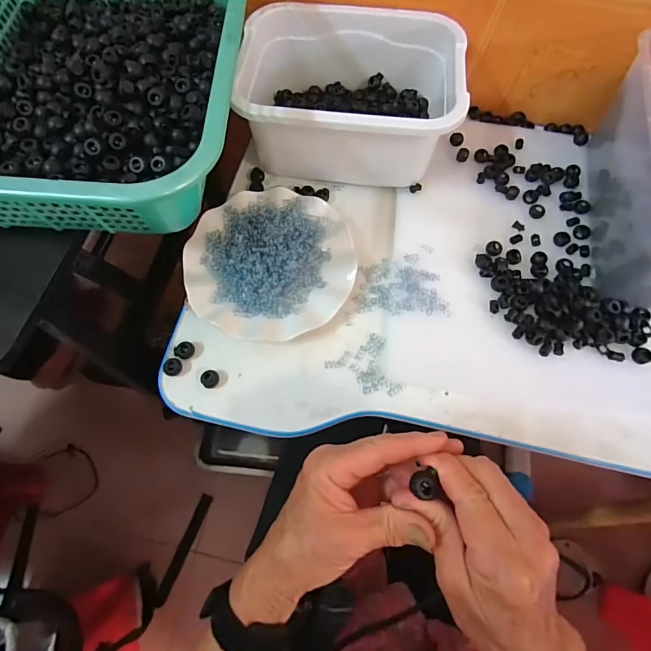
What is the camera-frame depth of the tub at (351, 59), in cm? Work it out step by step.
Edge pixels: (231, 94), (470, 95)
Physical span across the line of sight ≈ 28.9 cm
Span in pixels = sqrt((470 - 231)^2 + (95 - 94)^2) = 239 px
Focal length ≈ 420 px
Depth = focal length * physical span / span in pixels = 420 * 28.9 / 239 = 50.8 cm
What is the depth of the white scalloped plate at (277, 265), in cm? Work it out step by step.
Edge pixels: (182, 264), (358, 264)
Physical span across the line of sight ≈ 19.2 cm
Span in pixels = 358 - 182 = 176 px
Depth = focal length * physical span / span in pixels = 420 * 19.2 / 176 = 45.8 cm
